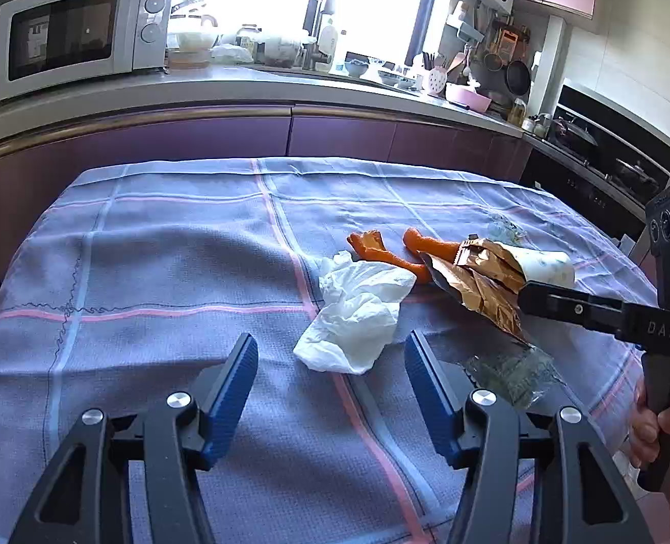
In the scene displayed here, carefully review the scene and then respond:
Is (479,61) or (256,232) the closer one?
(256,232)

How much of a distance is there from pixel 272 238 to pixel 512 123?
77.08 inches

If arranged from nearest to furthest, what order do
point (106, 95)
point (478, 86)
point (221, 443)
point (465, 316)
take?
point (221, 443) < point (465, 316) < point (106, 95) < point (478, 86)

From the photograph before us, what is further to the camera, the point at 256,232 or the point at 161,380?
the point at 256,232

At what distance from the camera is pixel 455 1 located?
1.140 meters

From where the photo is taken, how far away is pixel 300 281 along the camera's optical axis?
221mm

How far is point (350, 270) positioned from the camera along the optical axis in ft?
0.687

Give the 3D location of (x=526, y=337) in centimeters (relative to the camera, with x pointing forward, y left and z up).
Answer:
(22.6, -16.2, -5.7)

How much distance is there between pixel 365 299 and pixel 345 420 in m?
0.073

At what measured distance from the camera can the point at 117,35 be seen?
15.28 inches

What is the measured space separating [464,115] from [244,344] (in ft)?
3.774

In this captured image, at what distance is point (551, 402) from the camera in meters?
0.175

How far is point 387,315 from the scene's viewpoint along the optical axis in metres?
0.177

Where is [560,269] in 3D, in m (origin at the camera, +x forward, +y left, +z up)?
(0.239, -0.211, -0.001)

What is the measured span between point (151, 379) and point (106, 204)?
7.77 inches

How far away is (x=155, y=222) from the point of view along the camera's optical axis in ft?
0.761

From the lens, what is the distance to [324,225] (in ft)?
0.962

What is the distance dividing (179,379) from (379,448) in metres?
0.106

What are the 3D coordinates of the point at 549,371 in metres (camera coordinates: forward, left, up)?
(0.173, -0.149, -0.071)

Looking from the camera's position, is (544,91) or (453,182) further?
(544,91)

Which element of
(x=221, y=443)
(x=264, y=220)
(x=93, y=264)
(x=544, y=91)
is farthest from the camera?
(x=544, y=91)

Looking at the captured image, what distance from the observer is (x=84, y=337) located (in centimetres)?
14.0

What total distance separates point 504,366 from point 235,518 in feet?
0.585
